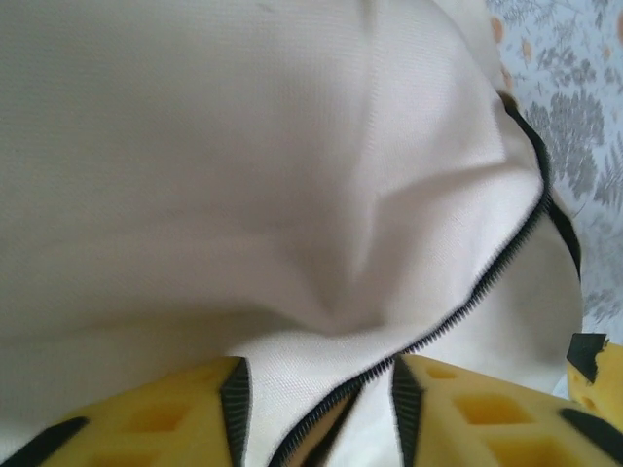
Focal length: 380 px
Question: how far is pixel x=531, y=117 from pixel x=599, y=68 in real life
Answer: ~13 cm

Question: So how far away from us is pixel x=599, y=68 in this picture?
Answer: ~38 cm

Question: What's the camera's distance to pixel x=116, y=414?
Answer: ~7 cm

